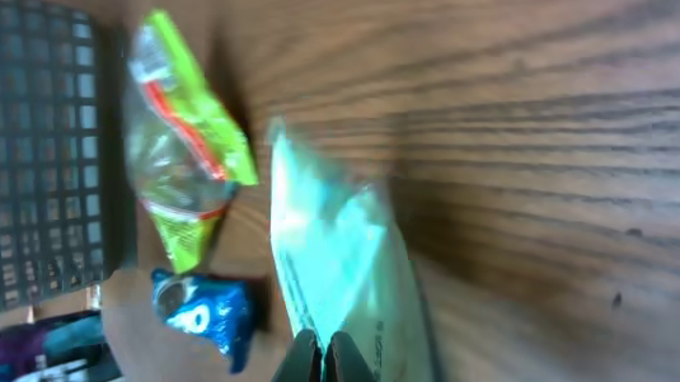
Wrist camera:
[request] Could you check if the spot at <509, 342> is closer to the camera than 80 mm?
Options: No | Yes
[reply] No
[request] Distance, the spot at <190, 236> to the spot at <148, 1>?
Options: 140 mm | 282 mm
[reply] 282 mm
[request] Estimate depth: the spot at <234, 260>.
Options: 538 mm | 327 mm
[reply] 327 mm
[request] quick q: the spot at <148, 1> under 280 mm from the cam?
Options: No | Yes
[reply] No
[request] Camera distance of the spot at <190, 236>?
Options: 328 mm | 230 mm
[reply] 328 mm
